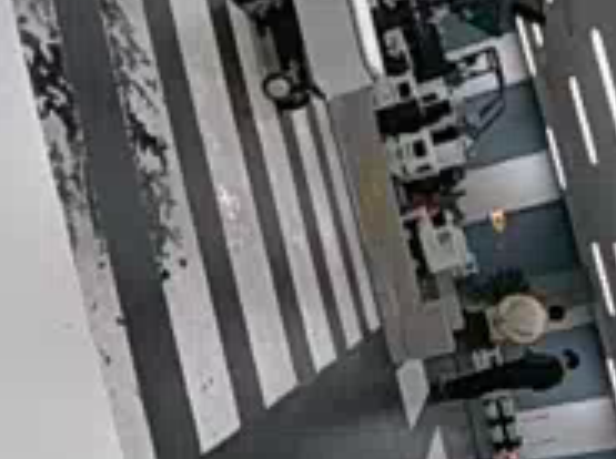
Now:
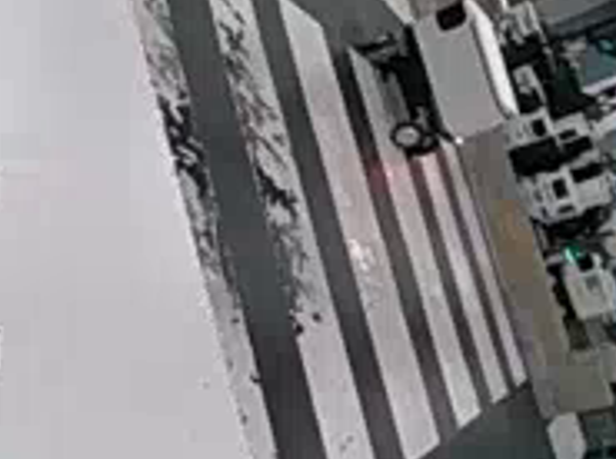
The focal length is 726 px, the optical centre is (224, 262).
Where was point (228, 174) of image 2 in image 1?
[99, 119]
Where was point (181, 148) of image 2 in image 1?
[50, 88]
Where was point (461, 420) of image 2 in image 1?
[318, 364]
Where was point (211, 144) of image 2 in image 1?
[82, 88]
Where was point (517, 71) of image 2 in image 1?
[387, 34]
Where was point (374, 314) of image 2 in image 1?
[239, 260]
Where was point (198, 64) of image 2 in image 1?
[72, 4]
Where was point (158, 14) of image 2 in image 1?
out of view
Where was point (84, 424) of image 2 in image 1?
out of view
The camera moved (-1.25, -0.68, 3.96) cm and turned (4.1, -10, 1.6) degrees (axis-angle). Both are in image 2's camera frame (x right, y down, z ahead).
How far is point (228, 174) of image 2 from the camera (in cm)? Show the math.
Match in image 1: (99, 119)
Lens distortion: small
Corrected for the turn = (99, 119) rotated by (-4.1, 10, -1.6) degrees = (225, 176)
Disparity in x = 225 - 228 = -3 px, too small to triangulate
Depth by eye ≈ 241.0 cm
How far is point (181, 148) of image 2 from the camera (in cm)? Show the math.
Match in image 1: (50, 88)
Lens distortion: small
Corrected for the turn = (50, 88) rotated by (-4.1, 10, -1.6) degrees = (178, 149)
Disparity in x = 178 - 181 = -3 px, too small to triangulate
Depth by eye ≈ 219.6 cm
